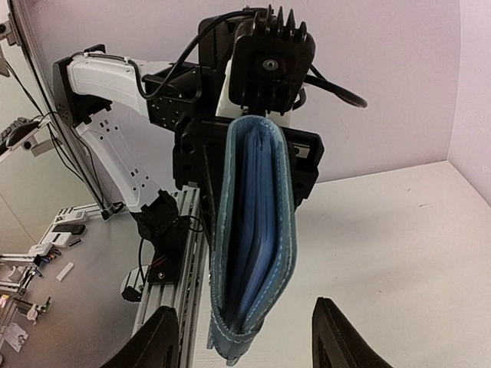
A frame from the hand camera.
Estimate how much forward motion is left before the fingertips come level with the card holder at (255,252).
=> Estimated 0.005 meters.
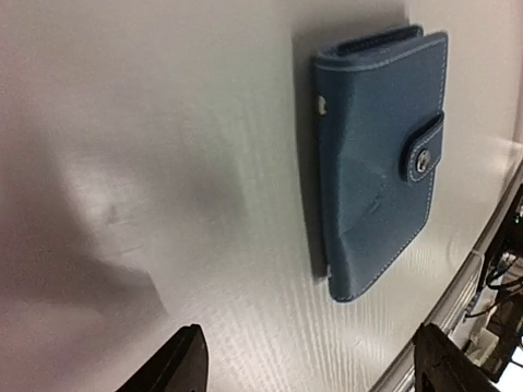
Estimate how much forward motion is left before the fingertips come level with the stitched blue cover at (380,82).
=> Estimated 0.057 meters.
